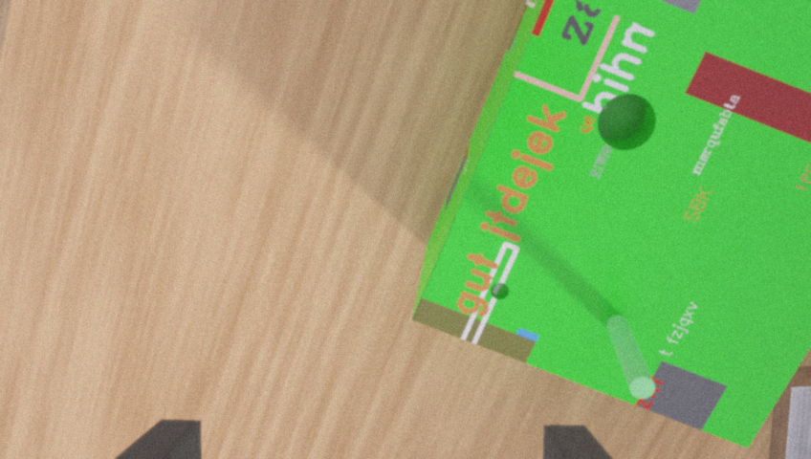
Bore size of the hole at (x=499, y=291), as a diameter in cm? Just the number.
0.6
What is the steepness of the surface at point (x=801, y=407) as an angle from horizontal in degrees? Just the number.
0
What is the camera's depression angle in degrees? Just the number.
71
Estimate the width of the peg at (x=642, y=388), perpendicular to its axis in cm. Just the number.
0.6
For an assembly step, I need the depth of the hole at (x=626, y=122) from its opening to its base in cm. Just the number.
1.5
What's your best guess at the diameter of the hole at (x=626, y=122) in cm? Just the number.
1.6
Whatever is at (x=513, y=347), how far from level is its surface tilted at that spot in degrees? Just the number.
0
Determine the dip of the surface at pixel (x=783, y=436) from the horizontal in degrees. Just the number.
88
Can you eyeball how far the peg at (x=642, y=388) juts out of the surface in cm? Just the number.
3.9
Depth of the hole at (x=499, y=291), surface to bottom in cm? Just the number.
0.3
